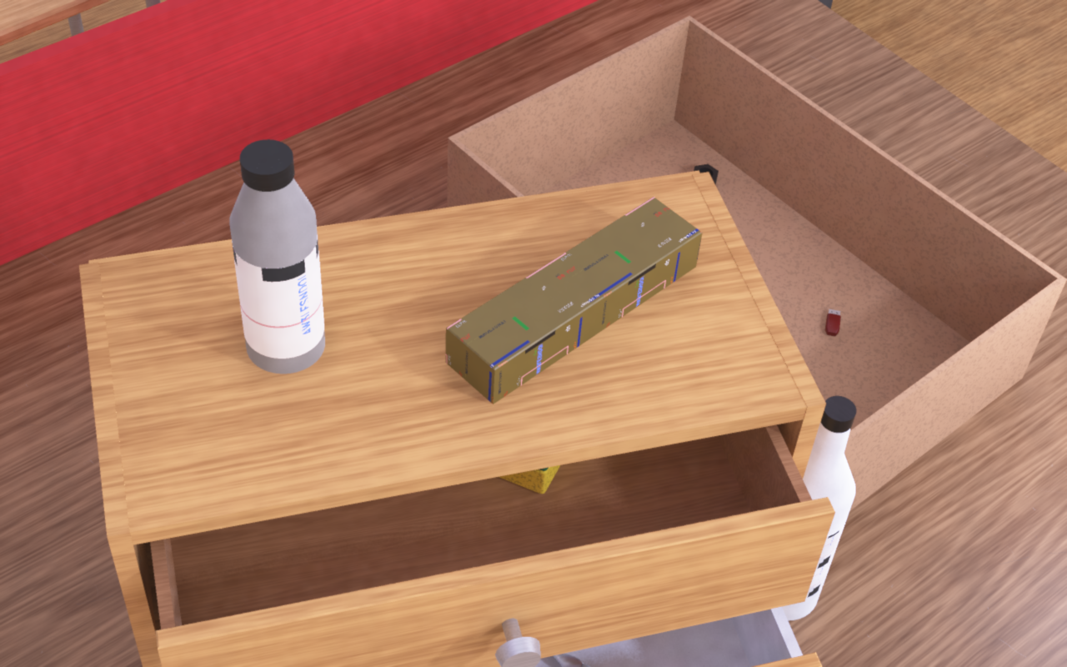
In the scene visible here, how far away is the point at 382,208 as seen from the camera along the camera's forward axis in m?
1.96

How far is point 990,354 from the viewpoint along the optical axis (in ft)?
5.48

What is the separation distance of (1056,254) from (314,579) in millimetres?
1289

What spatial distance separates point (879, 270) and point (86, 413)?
3.195 ft

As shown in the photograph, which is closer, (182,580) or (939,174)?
(182,580)

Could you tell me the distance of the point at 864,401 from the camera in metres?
1.78

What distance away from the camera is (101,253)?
1875mm

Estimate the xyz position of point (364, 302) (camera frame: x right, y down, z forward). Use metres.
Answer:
(-0.112, -0.021, 1.009)

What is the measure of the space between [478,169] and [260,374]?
2.776 ft

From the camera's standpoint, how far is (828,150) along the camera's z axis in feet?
6.18

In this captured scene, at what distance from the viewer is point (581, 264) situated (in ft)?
3.26

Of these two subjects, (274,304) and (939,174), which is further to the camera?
(939,174)

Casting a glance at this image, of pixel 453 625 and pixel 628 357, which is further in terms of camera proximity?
pixel 628 357

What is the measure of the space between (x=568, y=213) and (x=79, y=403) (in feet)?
2.80

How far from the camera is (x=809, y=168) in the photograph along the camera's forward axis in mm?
1927

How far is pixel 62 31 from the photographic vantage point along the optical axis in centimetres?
348.8

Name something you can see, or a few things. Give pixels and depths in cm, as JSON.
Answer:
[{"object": "box", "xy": [571, 299], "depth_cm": 97.2}, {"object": "plug", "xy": [833, 323], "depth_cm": 184.4}]

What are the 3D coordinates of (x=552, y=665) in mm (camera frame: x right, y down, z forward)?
(14, 240, 1102)
